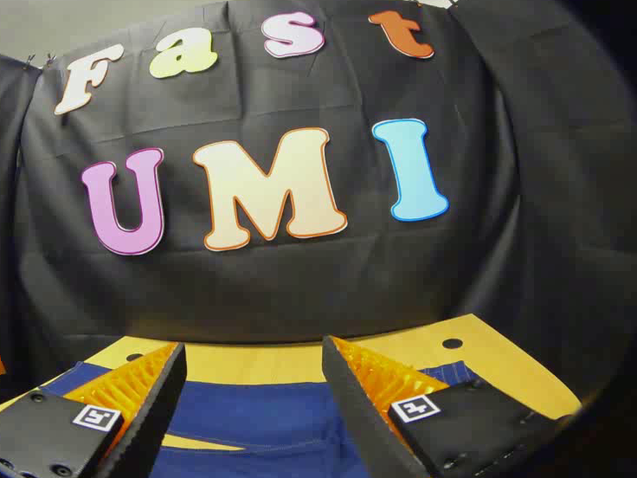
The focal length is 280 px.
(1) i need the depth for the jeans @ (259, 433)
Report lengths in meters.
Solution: I'd say 0.334 m.
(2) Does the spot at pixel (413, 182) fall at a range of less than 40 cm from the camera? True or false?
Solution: false
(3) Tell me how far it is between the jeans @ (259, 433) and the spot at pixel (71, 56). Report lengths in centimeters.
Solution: Roughly 141.9 cm in a straight line.
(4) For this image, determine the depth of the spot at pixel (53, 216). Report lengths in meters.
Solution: Roughly 0.525 m.
